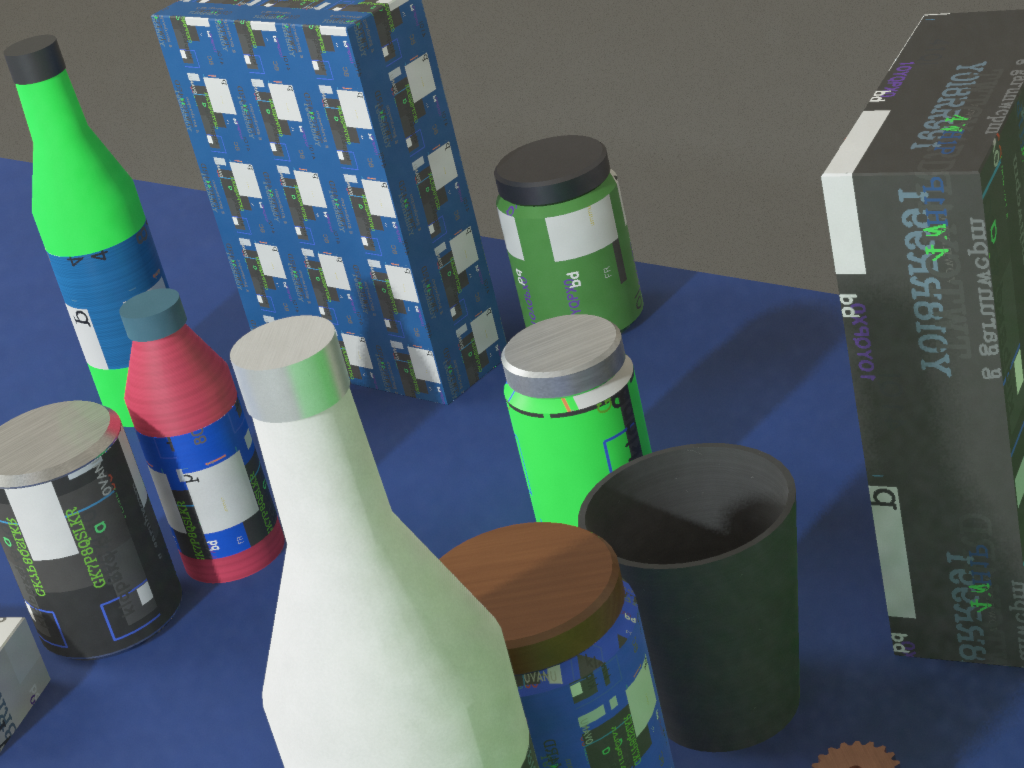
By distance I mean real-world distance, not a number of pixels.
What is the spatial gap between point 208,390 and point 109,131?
10.487 feet

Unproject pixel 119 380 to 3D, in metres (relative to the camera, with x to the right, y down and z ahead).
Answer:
(-0.230, -0.002, 1.172)

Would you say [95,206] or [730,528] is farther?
[95,206]

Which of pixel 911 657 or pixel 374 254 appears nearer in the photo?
pixel 911 657

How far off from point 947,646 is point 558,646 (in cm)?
24.1

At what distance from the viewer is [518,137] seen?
355.8 centimetres

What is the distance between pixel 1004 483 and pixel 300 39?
45.7 cm

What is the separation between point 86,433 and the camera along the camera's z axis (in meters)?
0.952

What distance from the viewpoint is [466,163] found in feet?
11.502

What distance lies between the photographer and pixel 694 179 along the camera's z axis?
3.241 meters

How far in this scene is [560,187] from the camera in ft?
3.611

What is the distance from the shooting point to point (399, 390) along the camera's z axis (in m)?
1.148

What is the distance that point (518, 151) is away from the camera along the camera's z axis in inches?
45.09

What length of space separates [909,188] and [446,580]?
0.252 m

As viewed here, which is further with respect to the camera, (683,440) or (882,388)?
(683,440)

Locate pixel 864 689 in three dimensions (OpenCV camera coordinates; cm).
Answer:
(14.8, 12.8, 83.9)

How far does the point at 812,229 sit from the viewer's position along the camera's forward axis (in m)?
2.995
